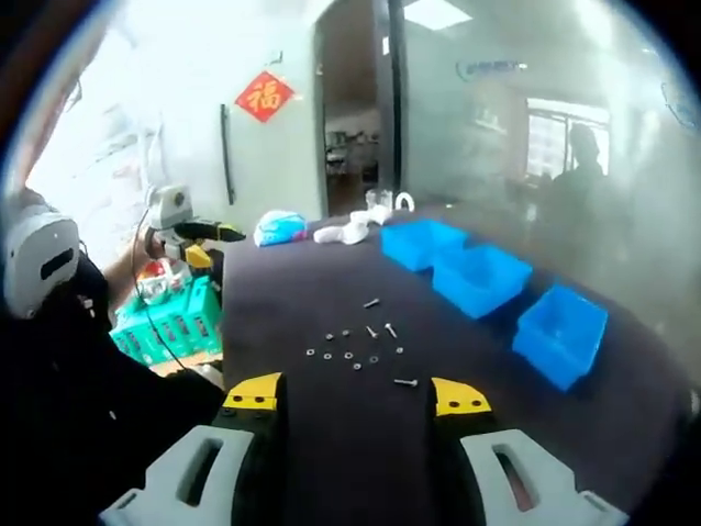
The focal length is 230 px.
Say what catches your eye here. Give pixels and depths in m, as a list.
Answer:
- bins (481, 278): 0.399 m
- green crate (173, 324): 1.014 m

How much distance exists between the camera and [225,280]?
0.447 metres

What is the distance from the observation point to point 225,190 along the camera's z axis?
4.993 ft

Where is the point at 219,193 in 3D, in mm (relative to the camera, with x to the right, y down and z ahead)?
(-1001, -529, 1515)

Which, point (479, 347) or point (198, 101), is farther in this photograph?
point (198, 101)

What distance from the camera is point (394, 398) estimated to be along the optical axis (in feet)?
0.685

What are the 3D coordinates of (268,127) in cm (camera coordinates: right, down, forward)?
(-60.8, -98.9, 142.3)

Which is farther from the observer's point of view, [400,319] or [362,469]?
[400,319]

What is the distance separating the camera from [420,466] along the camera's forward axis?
0.138m

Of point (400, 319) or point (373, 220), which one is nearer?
point (400, 319)

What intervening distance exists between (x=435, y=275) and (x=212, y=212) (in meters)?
1.749

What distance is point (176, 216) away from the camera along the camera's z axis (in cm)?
30.4

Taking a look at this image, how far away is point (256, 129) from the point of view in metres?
1.397

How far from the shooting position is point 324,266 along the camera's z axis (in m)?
0.474

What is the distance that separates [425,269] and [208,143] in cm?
174.0

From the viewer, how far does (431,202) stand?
0.827 m

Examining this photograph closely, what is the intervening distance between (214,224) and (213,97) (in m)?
1.615

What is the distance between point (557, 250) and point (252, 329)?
0.682 m
